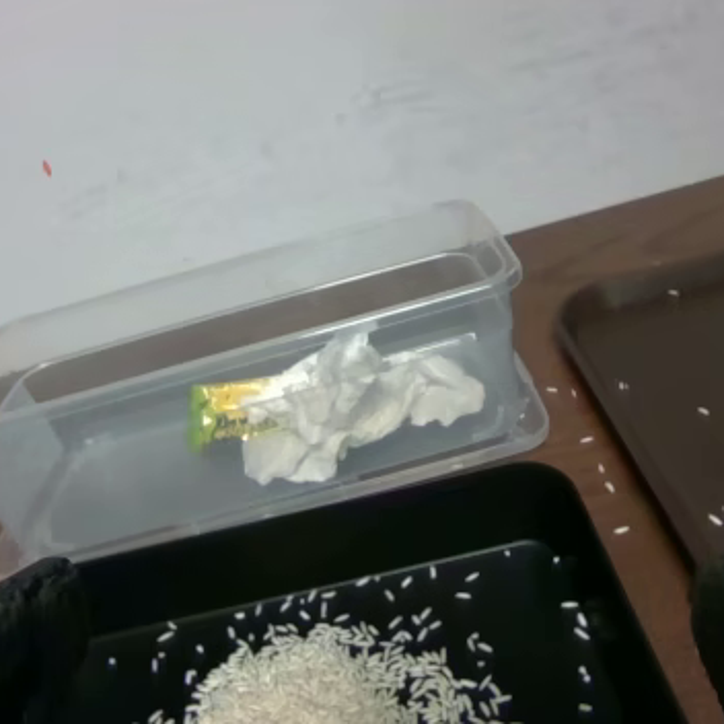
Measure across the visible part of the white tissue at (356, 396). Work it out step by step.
Actual size ≈ 12.0 cm
Endpoints: (243, 447), (442, 358)
Apparent size = √((442 − 243)² + (447 − 358)²) = 218 px
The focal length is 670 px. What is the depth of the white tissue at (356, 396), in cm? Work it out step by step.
Depth = focal length × actual size ÷ apparent size = 670 × 12.0 ÷ 218 = 36.9 cm
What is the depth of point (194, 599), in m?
0.314
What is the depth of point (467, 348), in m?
0.350
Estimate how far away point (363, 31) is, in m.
0.530
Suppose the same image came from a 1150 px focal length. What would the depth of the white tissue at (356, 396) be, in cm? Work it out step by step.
Depth = focal length × actual size ÷ apparent size = 1150 × 12.0 ÷ 218 = 63.3 cm
